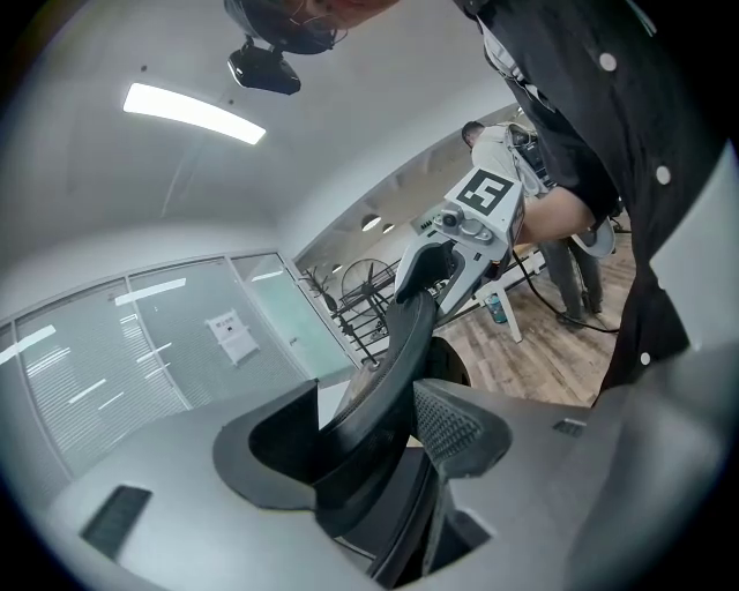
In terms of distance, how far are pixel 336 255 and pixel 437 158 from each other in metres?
2.509

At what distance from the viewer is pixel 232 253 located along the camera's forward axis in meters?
1.803

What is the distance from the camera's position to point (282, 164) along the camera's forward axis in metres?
2.182

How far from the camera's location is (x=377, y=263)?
2329 millimetres

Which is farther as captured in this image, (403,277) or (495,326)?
(495,326)

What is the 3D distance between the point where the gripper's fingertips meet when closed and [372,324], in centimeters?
262.5

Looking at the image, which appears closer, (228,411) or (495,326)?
(228,411)

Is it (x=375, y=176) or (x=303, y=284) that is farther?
(x=303, y=284)

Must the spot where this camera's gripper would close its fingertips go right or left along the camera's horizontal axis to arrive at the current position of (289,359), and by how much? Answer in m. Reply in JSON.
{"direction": "left", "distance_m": 0.913}

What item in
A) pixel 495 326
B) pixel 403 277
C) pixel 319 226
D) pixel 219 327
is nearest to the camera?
pixel 403 277

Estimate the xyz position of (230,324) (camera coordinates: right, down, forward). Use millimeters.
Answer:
(-1348, 305, 1433)

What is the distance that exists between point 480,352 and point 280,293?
8.411ft

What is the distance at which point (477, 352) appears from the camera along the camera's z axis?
1463 millimetres

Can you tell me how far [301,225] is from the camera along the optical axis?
8.239 ft

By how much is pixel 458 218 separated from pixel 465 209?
1.4 cm

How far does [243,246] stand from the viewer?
6.563ft

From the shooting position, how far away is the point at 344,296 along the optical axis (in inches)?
95.68

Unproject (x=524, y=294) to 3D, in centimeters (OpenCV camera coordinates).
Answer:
(189.5, 1.1, 167.0)

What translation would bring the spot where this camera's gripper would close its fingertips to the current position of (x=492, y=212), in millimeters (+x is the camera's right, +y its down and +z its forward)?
(135, -147, 53)

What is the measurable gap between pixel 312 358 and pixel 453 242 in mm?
2484

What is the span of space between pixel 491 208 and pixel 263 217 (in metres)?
3.317

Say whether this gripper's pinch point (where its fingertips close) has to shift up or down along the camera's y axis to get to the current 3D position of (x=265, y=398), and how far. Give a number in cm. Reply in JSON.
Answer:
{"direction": "down", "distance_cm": 93.8}

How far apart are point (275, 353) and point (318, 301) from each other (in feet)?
3.909

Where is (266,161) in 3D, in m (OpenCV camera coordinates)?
(-1.503, -1.978, 1.978)

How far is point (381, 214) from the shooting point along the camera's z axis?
2.906m

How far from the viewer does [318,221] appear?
244.0 centimetres

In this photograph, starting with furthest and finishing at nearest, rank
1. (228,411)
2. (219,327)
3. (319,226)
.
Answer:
(319,226) → (219,327) → (228,411)
